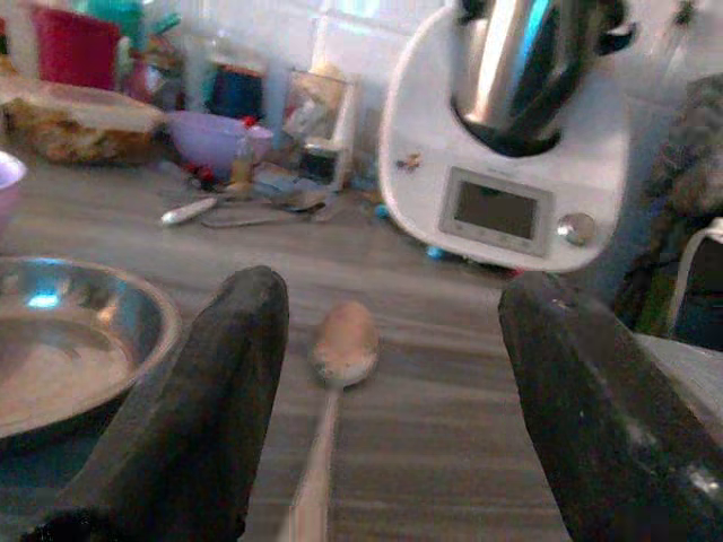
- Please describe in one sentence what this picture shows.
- Two dark gripper fingers extend over a grey wood-grain countertop holding a spoon, a round metal dish, a white kitchen appliance and assorted kitchen items against a tiled wall.
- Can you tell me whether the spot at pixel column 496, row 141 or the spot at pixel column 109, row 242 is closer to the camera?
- The spot at pixel column 109, row 242 is closer to the camera.
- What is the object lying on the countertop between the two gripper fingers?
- A metal spoon
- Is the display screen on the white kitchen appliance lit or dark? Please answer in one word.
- Dark
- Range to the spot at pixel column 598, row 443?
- Roughly 6.2 cm.
